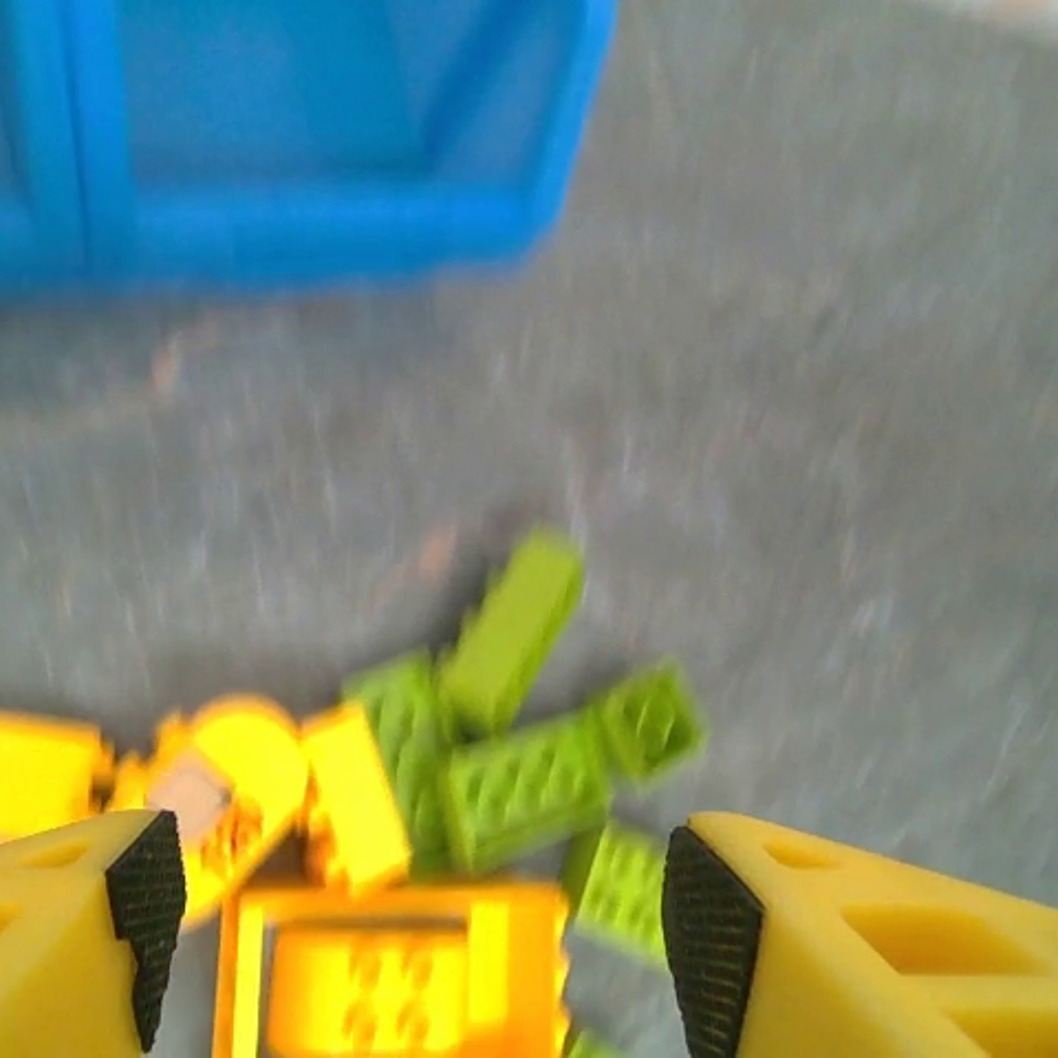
Q1. Picture this frame reflected across its vertical center line. On which side of the green brick at (611, 876), left or right, does the orange lego at (358, 838) land?
A. right
B. left
A1. A

Q2. If a reach ended at the orange lego at (358, 838) instead of the green brick at (611, 876), which way must the arm go to fix it, right or left?
A. right
B. left
A2. A

